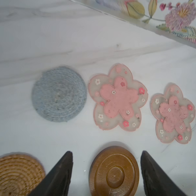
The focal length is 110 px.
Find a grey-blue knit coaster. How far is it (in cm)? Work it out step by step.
Position in the image: (59, 94)
Edge pixels: (39, 78), (80, 111)
Span in pixels = sqrt((80 - 39)^2 + (111 - 78)^2) = 53 px
Physical span ≈ 10.1 cm
Depth = focal length * physical span / span in pixels = 110 * 10.1 / 53 = 21.0 cm
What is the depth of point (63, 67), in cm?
23.6
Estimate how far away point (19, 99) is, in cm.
20.8
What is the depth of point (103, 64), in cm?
27.0
